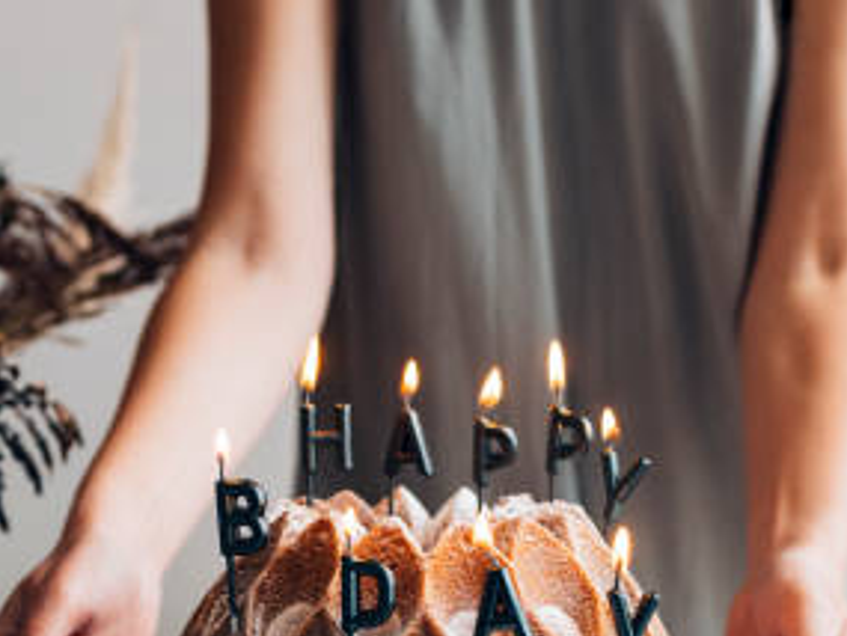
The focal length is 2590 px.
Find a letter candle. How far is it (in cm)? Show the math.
Position in the image: (236, 521)
Endpoints: (224, 432), (242, 622)
Size in the image = √((242 - 224)² + (622 - 432)²) = 191 px
Real size ≈ 7.6 cm
Distance = focal length × real size / size in the image = 2590 × 7.6 / 191 = 103.1 cm
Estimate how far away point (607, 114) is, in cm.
152.0
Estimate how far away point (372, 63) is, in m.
1.482
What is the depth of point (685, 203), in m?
1.507
